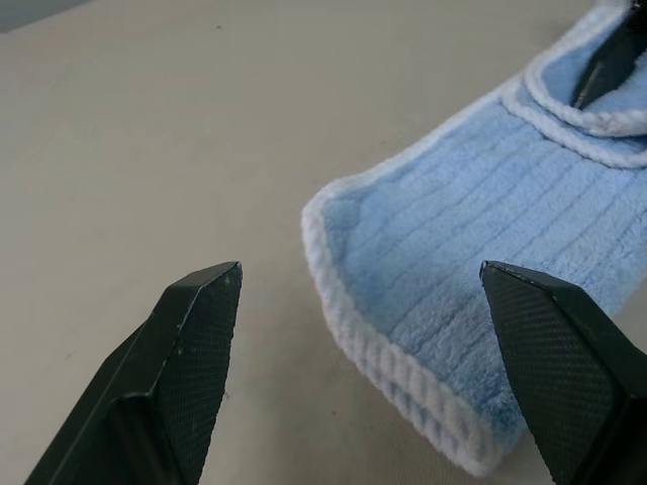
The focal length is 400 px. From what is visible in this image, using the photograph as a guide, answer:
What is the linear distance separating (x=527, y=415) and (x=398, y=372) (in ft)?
0.140

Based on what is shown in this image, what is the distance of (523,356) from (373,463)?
0.062 m

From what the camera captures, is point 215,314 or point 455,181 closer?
point 215,314

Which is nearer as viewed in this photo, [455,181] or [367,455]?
[367,455]

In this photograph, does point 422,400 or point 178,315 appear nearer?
point 178,315

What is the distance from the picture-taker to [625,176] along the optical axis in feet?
0.544

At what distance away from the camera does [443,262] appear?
0.467 ft

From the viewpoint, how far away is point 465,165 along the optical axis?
180mm

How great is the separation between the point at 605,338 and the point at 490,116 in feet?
0.552

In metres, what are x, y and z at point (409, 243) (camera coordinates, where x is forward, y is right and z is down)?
(0.151, 0.033, -0.001)

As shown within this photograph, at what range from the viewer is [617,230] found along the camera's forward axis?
0.147 metres

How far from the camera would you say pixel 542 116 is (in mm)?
196

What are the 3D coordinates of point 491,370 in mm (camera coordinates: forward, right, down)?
(110, 47, 35)

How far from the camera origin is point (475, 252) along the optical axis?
0.146 metres

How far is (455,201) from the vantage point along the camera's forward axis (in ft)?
0.542

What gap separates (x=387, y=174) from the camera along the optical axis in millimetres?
178

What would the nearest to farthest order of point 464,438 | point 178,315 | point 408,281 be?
point 178,315, point 464,438, point 408,281

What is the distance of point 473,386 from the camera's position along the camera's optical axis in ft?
0.355

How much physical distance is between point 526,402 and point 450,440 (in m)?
0.031

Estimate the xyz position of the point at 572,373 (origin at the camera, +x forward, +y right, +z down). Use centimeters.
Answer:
(6.6, 4.2, 2.2)

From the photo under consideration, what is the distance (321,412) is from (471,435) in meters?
0.050

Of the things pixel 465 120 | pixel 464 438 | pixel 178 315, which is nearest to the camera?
pixel 178 315

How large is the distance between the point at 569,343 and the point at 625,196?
0.413ft
